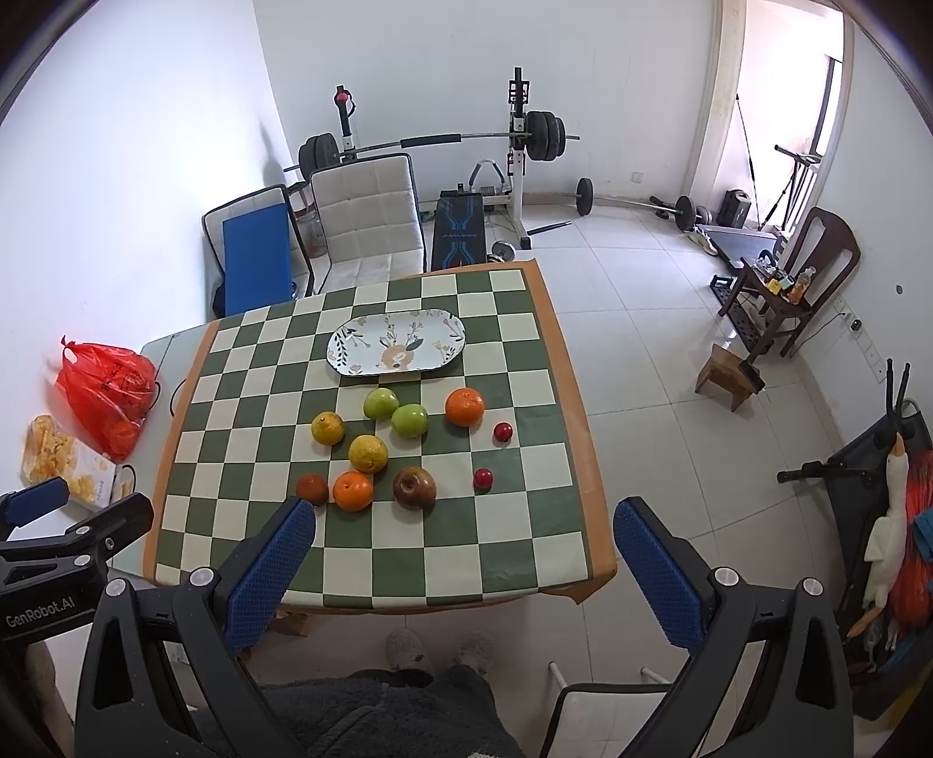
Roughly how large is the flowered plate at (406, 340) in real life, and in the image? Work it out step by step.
Actual span ~ 27.5 cm
Opposite edges: (327, 349), (464, 336)
Span in the image = sqrt((464 - 327)**2 + (349 - 336)**2) = 138 px
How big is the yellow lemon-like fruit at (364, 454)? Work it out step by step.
Actual span ~ 6.2 cm
Opposite edges: (348, 454), (388, 454)
Span in the image = 388 - 348 = 40 px
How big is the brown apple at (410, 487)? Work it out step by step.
Actual span ~ 6.3 cm
Opposite edges: (392, 487), (436, 487)
Span in the image = 436 - 392 = 44 px
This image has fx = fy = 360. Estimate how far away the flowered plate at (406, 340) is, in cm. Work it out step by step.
Depth = focal length * actual span / span in the image = 360 * 27.5 / 138 = 71.7 cm
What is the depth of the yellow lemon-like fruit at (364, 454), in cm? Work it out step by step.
Depth = focal length * actual span / span in the image = 360 * 6.2 / 40 = 55.8 cm
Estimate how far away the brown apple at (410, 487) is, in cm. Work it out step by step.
Depth = focal length * actual span / span in the image = 360 * 6.3 / 44 = 51.5 cm
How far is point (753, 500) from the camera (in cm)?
112.3
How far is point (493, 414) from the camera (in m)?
0.606
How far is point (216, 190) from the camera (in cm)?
112.1
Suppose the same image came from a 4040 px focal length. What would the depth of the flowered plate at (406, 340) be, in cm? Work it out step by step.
Depth = focal length * actual span / span in the image = 4040 * 27.5 / 138 = 805.1 cm
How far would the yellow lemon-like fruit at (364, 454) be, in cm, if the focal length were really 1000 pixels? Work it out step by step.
Depth = focal length * actual span / span in the image = 1000 * 6.2 / 40 = 155.0 cm
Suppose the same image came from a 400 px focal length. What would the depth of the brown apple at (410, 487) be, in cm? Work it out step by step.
Depth = focal length * actual span / span in the image = 400 * 6.3 / 44 = 57.3 cm
